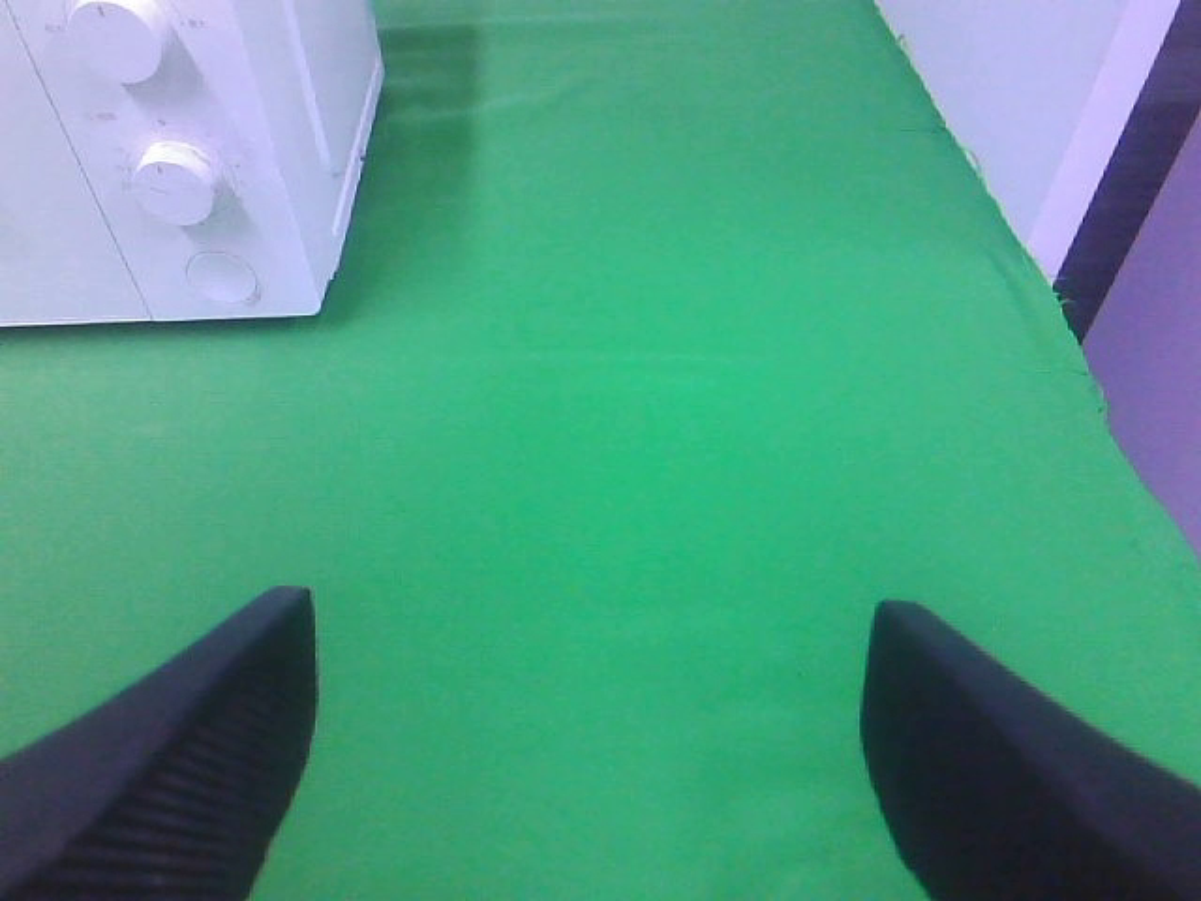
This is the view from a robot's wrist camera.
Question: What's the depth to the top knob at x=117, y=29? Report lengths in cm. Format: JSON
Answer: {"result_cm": 39.0}

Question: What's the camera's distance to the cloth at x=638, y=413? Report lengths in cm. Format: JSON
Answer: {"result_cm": 48.2}

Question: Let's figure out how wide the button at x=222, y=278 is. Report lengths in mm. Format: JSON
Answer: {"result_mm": 35}

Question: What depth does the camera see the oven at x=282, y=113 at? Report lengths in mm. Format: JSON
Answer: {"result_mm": 467}

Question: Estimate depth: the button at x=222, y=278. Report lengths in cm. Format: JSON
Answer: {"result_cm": 50.1}

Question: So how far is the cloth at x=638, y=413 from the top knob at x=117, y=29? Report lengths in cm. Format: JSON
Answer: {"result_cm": 28.5}

